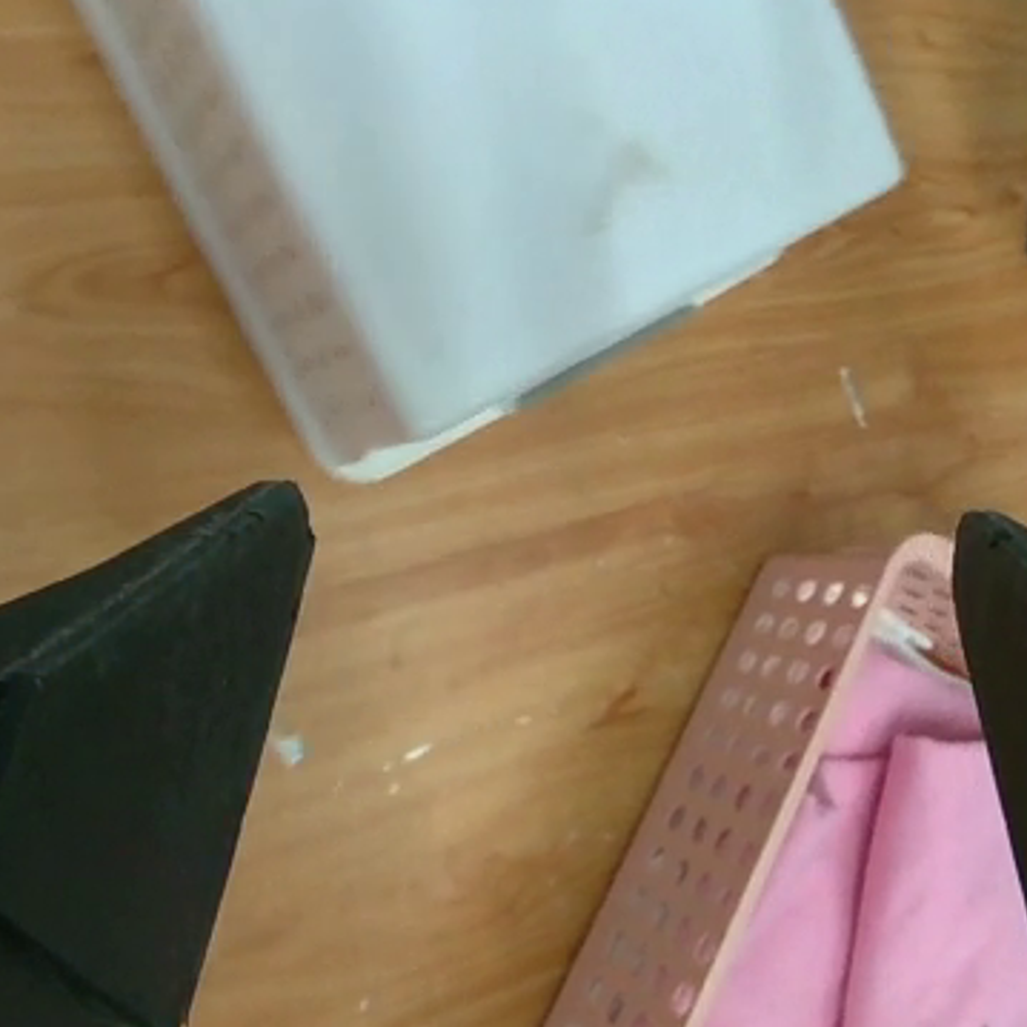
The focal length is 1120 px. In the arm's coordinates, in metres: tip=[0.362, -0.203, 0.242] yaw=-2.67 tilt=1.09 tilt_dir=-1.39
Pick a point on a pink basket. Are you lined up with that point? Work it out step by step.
Pink basket: at (642, 988)
Going straight down, the gripper lands at: (280, 528)
Gap right in the image ≈ 0.108 m
Gap up in the image ≈ -0.137 m
Image right, in the arm's axes = (cos(yaw), sin(yaw)) = (cos(-2.67), sin(-2.67)) = (-0.891, -0.454)
Image up, in the arm's axes = (-sin(yaw), cos(yaw)) = (0.454, -0.891)
Move = gap right × image right + gap up × image up = 0.108 × (-0.891, -0.454) + (-0.137) × (0.454, -0.891) = (-0.158, 0.073) m
New position = tip + move = (0.362, -0.203) + (-0.158, 0.073) = (0.204, -0.130) m
Length of the move = √((-0.158)² + 0.073²) = 0.174 m
Lined up (within 0.02 m)? 0.174 ≥ 0.02, so no
